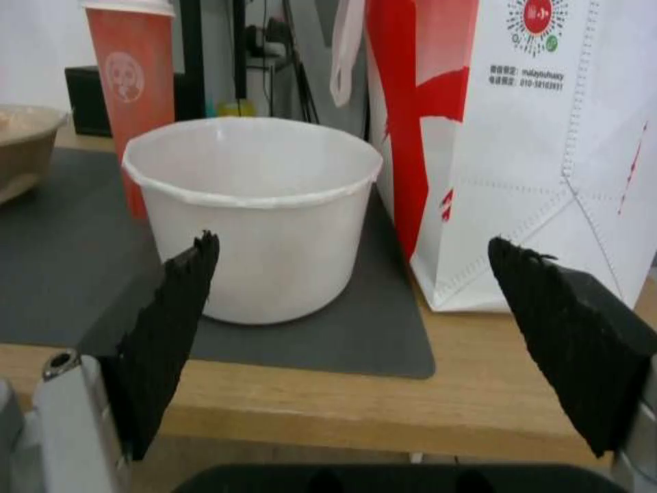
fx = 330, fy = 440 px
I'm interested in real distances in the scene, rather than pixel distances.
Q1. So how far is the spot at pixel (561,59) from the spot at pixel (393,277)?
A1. 19.5 cm.

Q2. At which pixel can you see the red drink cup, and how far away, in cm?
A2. (133,89), 34.6 cm

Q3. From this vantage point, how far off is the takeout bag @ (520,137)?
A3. 26.0 cm.

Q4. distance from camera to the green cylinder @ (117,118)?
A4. Not in this picture.

